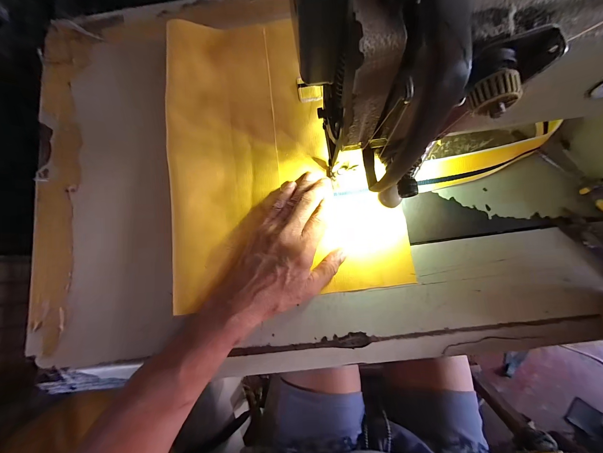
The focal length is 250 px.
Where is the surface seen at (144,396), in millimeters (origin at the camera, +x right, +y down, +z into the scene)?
(-144, 155, 232)

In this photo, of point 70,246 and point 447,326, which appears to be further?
point 70,246

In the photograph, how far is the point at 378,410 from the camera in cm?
40.7

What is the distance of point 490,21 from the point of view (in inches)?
3.27

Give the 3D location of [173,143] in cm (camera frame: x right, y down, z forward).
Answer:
(-15.4, -9.9, 30.4)

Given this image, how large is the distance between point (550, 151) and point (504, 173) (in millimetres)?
75

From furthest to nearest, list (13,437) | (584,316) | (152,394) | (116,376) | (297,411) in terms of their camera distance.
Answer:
(13,437) > (297,411) > (116,376) > (584,316) > (152,394)

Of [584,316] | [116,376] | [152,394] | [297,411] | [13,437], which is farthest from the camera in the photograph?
[13,437]

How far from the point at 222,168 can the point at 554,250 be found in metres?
0.379

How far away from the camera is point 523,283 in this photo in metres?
0.266

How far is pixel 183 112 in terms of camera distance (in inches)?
12.43

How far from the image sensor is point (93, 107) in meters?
0.350

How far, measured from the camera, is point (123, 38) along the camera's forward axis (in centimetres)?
36.4

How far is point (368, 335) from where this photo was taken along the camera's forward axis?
0.268 meters

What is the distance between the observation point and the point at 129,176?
326mm

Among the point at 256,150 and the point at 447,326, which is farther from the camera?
the point at 256,150

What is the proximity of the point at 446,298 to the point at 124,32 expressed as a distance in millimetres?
550

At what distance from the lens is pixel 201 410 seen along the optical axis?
634 mm

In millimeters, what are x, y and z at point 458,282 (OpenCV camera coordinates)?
(166, 59, 268)

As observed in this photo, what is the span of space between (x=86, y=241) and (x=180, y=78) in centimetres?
23.5

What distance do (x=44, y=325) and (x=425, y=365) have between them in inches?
20.75

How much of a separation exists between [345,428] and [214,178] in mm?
410

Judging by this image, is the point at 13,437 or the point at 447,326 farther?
the point at 13,437
